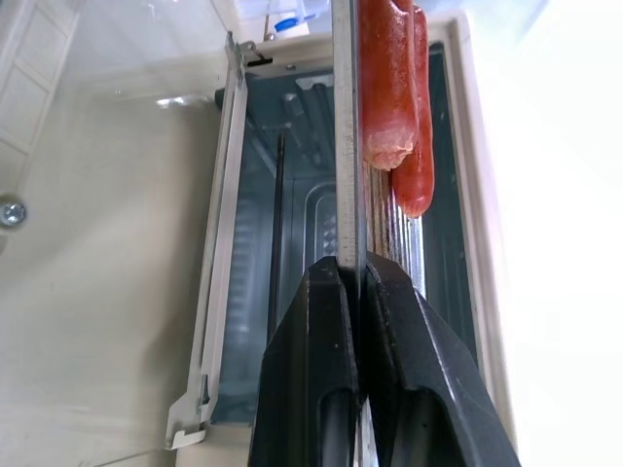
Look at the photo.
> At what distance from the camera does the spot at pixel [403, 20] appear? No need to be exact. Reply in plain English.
The spot at pixel [403, 20] is at a depth of 12 centimeters.
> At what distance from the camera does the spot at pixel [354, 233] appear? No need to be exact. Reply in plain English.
The spot at pixel [354, 233] is at a depth of 8 centimeters.
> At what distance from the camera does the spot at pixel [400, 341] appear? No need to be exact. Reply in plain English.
The spot at pixel [400, 341] is at a depth of 6 centimeters.
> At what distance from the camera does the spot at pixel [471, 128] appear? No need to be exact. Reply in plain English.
The spot at pixel [471, 128] is at a depth of 23 centimeters.
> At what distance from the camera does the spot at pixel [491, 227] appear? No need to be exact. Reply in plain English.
The spot at pixel [491, 227] is at a depth of 21 centimeters.
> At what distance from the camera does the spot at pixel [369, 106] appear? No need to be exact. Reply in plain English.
The spot at pixel [369, 106] is at a depth of 11 centimeters.
